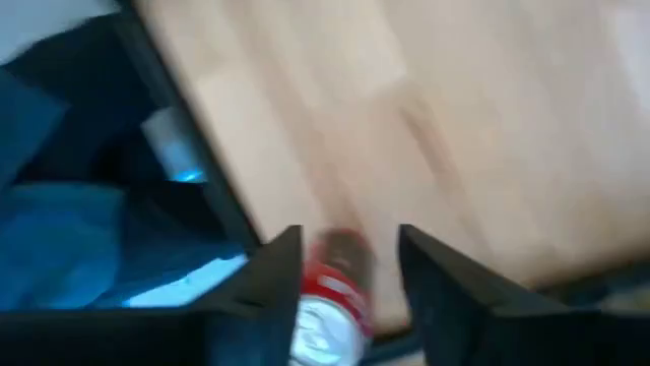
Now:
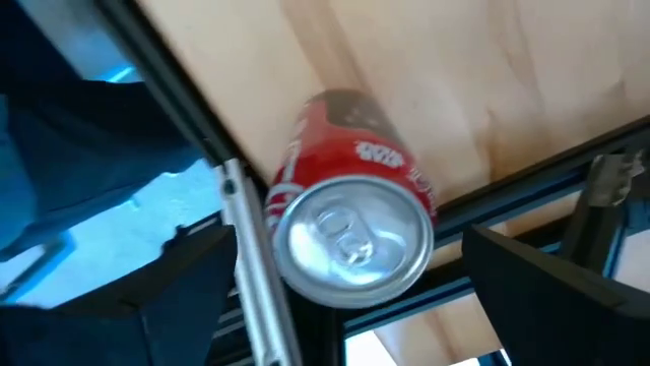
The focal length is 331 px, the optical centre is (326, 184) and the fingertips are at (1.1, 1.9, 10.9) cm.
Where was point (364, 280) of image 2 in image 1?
[327, 361]
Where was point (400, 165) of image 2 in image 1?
[352, 296]
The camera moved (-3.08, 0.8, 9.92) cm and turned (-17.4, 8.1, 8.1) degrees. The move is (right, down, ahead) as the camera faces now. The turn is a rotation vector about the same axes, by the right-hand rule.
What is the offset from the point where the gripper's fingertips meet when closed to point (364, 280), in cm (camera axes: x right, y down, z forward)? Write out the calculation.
Match in image 1: (327, 361)
Lens distortion: small
Corrected for the turn = (327, 361) rotated by (17.4, -8.1, -8.1) degrees = (298, 249)
Parallax in x = 298 - 364 = -66 px
Pixels from centre = 298 - 326 = -28 px
Depth = (focal length · move right - pixels from centre · move ahead) / parallax = (331 · (-3.08) - (-28) · 9.92) / (-66) = (-1019.48 - (-277.76)) / (-66) = -741.72 / (-66) = 11.2 cm
Right of the camera = (x - centre x) · depth / focal length = (364 - 326) · 11.2 / 331 = 1.3 cm
Down from the camera = (y - centre y) · depth / focal length = (280 - 184) · 11.2 / 331 = 3.2 cm
Offset = (right, down, depth) - fingertips = (1.3, 3.2, 11.2) - (1.1, 1.9, 10.9) = (0.2, 1.3, 0.3) cm
Between the fingers? maybe
